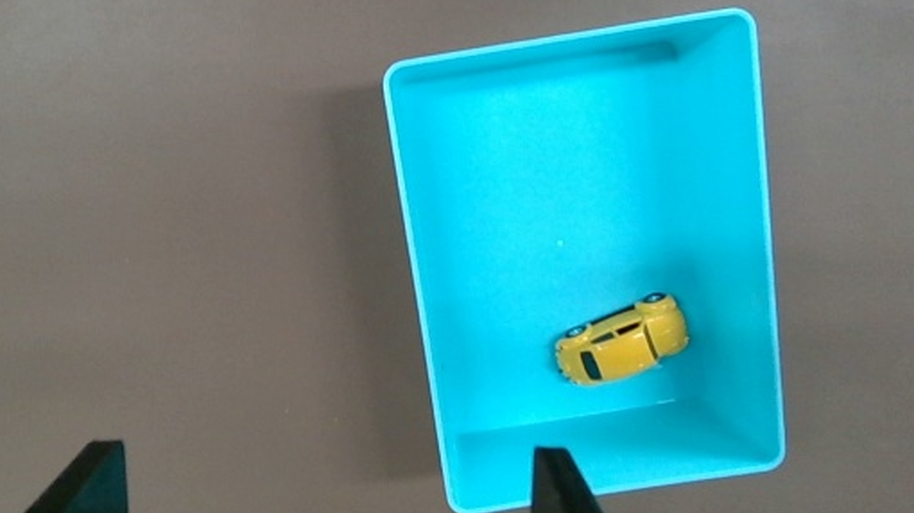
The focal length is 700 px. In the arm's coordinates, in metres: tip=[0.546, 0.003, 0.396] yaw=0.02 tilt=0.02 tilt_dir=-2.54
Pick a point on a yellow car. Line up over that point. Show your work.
Yellow car: pixel (624, 341)
Where the gripper would land: (370, 220)
Error right in the picture ≈ 0.197 m
Error up in the picture ≈ -0.093 m
Picture right, in the arm's axes = (cos(yaw), sin(yaw)) = (cos(0.02), sin(0.02)) = (1.000, 0.020)
Picture up, in the arm's axes = (-sin(yaw), cos(yaw)) = (-0.020, 1.000)
Move = error right × picture right + error up × picture up = 0.197 × (1.000, 0.020) + (-0.093) × (-0.020, 1.000) = (0.199, -0.089) m
New position = tip + move = (0.546, 0.003) + (0.199, -0.089) = (0.745, -0.086) m
Length of the move = √(0.199² + (-0.089)²) = 0.218 m
Already lined up (within 0.02 m)? 0.218 ≥ 0.02, so no
